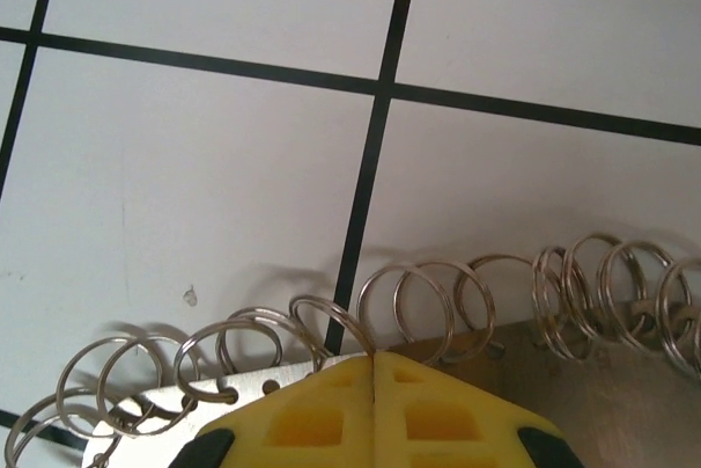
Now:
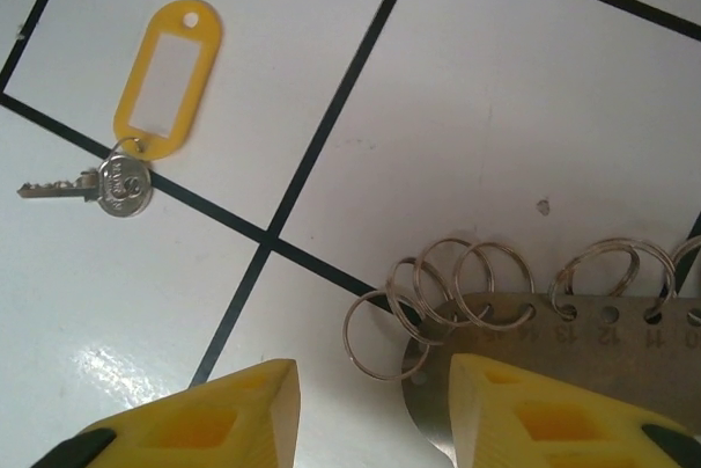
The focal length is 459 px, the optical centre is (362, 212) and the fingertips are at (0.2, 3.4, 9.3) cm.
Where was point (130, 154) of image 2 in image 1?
out of view
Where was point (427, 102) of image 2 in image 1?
[63, 217]
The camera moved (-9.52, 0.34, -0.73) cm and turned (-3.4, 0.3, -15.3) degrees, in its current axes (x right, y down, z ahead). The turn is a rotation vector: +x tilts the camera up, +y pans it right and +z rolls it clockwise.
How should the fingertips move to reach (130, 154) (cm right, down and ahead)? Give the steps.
Same point in image 1: out of view, so can't triangulate
Depth ≈ 13.4 cm
Right of the camera = (x − centre x) × depth / focal length = (130 − 362) × 13.4 / 459 = -6.8 cm
Down from the camera = (y − centre y) × depth / focal length = (154 − 212) × 13.4 / 459 = -1.7 cm
Offset = (right, down, depth) − fingertips = (-6.8, -1.7, 13.4) − (0.2, 3.4, 9.3) = (-7.0, -5.1, 4.1) cm
Between the fingers? no
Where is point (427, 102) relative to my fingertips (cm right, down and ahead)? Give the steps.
Same point in image 1: (63, 217)
Lens distortion: small
Corrected for the turn = (63, 217) rotated by (3.4, -0.3, 15.3) degrees = (71, 110)
Parallax in x = 71 − 427 = -356 px
Pixels from centre = 71 − 362 = -291 px
Depth = (focal length × move right − pixels from centre × move ahead) / parallax = (459 × (-9.52) − (-291) × (-0.73)) / (-356) = (-4369.68 − 212.43) / (-356) = -4582.11 / (-356) = 12.9 cm
Right of the camera = (x − centre x) × depth / focal length = (427 − 362) × 12.9 / 459 = 1.8 cm
Down from the camera = (y − centre y) × depth / focal length = (102 − 212) × 12.9 / 459 = -3.1 cm
Offset = (right, down, depth) − fingertips = (1.8, -3.1, 12.9) − (0.2, 3.4, 9.3) = (1.6, -6.5, 3.6) cm
Between the fingers? no
